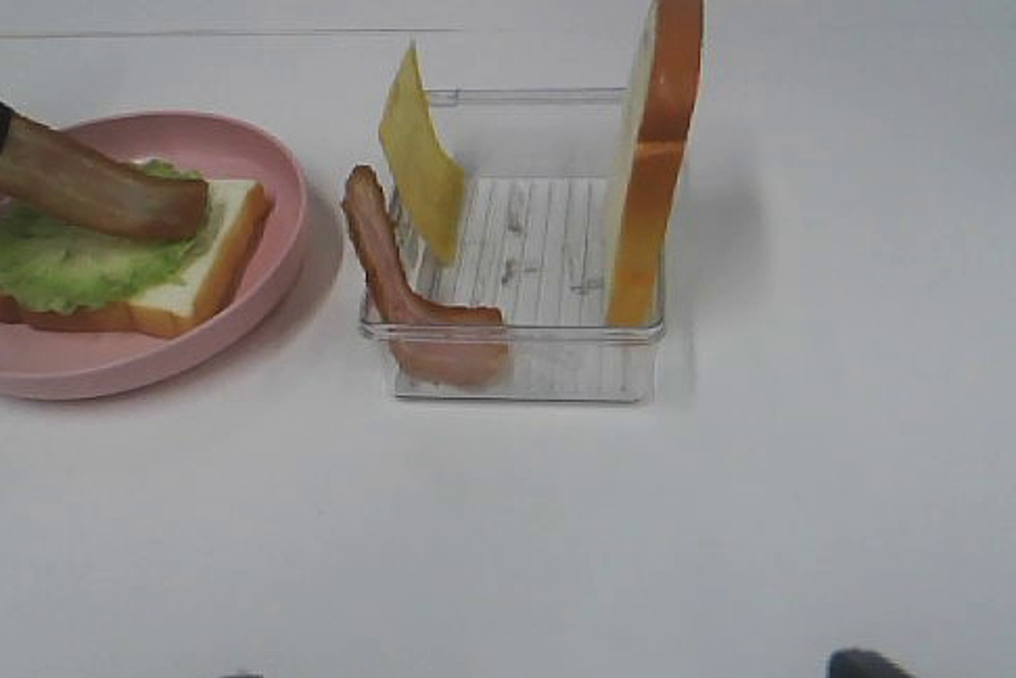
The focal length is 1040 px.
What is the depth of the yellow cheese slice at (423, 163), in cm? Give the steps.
True size ≈ 9.0 cm
Opposite edges: (393, 83), (457, 251)
Size in the image = √((457 - 393)² + (251 - 83)²) = 180 px
Depth = focal length × true size / size in the image = 1040 × 9.0 / 180 = 52.0 cm
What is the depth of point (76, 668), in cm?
40.1
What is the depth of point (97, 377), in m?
0.466
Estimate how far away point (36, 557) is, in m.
0.436
